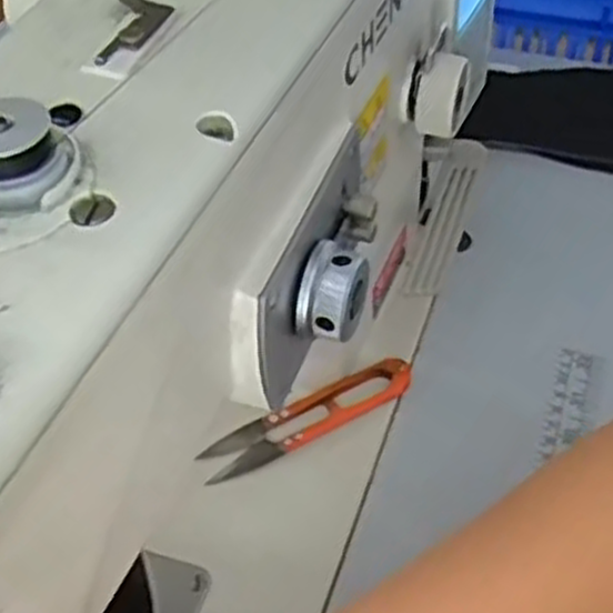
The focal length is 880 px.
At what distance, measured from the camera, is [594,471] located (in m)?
0.305

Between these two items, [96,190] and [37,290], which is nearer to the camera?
[37,290]

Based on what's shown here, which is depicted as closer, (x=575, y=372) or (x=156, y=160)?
(x=156, y=160)

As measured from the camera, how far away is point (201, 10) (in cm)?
29.9

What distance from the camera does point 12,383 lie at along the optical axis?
0.203 m

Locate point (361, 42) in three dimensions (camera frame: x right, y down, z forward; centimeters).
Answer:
(2.2, -10.3, 34.4)

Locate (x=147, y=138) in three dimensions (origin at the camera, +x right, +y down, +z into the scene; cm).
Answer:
(-4.6, -4.8, 25.8)

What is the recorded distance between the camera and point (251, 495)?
17.12 inches

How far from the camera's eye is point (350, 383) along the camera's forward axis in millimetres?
471

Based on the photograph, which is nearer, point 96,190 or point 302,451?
point 96,190

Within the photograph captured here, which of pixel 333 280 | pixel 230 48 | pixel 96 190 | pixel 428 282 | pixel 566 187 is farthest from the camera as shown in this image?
pixel 566 187

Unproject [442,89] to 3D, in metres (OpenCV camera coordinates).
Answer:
(0.064, -0.103, 0.413)

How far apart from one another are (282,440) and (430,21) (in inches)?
8.66

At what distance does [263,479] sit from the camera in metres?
0.440

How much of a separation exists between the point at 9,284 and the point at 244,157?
0.085 meters

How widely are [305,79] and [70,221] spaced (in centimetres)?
10.7

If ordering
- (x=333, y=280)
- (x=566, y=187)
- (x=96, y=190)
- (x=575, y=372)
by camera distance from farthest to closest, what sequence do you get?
(x=566, y=187)
(x=575, y=372)
(x=333, y=280)
(x=96, y=190)

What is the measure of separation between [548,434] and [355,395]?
0.334 ft

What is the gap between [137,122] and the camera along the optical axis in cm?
26.2

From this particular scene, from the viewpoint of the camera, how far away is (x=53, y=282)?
0.726ft

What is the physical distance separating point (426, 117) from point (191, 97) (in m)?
0.176

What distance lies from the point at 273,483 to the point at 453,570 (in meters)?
0.148

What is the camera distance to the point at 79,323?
0.215m
